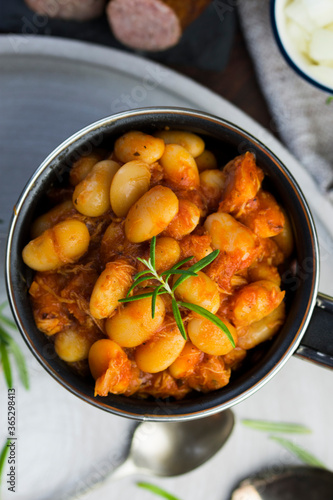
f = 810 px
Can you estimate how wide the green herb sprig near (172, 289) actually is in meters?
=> 0.050 metres
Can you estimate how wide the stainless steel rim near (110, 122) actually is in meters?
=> 0.131 metres
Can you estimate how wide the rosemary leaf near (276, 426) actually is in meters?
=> 0.005 metres
